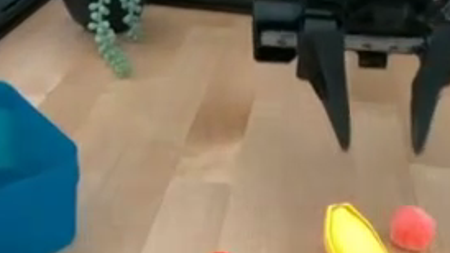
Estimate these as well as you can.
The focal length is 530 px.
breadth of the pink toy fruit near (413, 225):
1.2 inches
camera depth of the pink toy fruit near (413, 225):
13.6 inches
